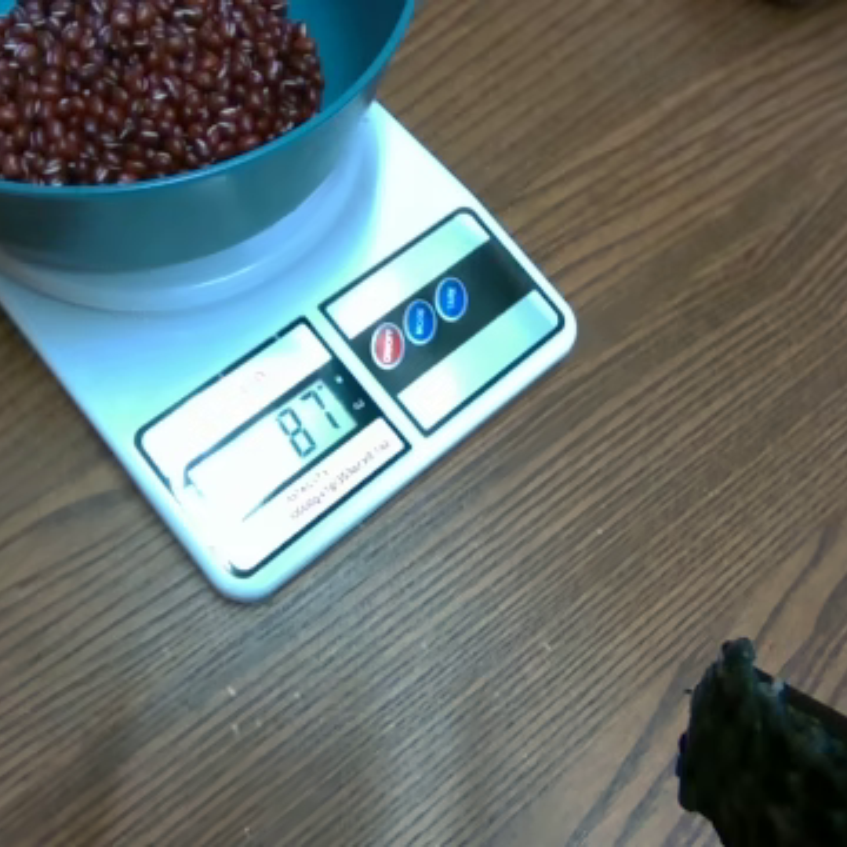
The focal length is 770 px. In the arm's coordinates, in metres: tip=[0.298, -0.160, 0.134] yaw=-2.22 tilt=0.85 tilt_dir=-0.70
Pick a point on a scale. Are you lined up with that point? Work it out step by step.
Scale: at (295, 424)
Spot straight below the gripper: (310, 720)
Offset right in the image ~ -0.007 m
Offset up in the image ~ 0.086 m
Image right, in the arm's axes = (cos(yaw), sin(yaw)) = (cos(-2.22), sin(-2.22)) = (-0.605, -0.797)
Image up, in the arm's axes = (-sin(yaw), cos(yaw)) = (0.797, -0.605)
Move = offset right * image right + offset up * image up = -0.007 * (-0.605, -0.797) + 0.086 * (0.797, -0.605) = (0.073, -0.046) m
Goal = tip + move = (0.298, -0.160) + (0.073, -0.046) = (0.371, -0.206) m
Length of the move = sqrt(0.073**2 + (-0.046)**2) = 0.086 m
Lined up (within 0.02 m)? 0.086 >= 0.02, so no
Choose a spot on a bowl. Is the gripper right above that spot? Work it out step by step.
Bowl: at (59, 215)
Spot straight below the gripper: (310, 720)
Offset right in the image ~ -0.063 m
Offset up in the image ~ 0.106 m
Image right, in the arm's axes = (cos(yaw), sin(yaw)) = (cos(-2.22), sin(-2.22)) = (-0.605, -0.797)
Image up, in the arm's axes = (-sin(yaw), cos(yaw)) = (0.797, -0.605)
Move = offset right * image right + offset up * image up = -0.063 * (-0.605, -0.797) + 0.106 * (0.797, -0.605) = (0.123, -0.014) m
Goal = tip + move = (0.298, -0.160) + (0.123, -0.014) = (0.421, -0.174) m
Length of the move = sqrt(0.123**2 + (-0.014)**2) = 0.124 m
Lined up (within 0.02 m)? 0.124 >= 0.02, so no
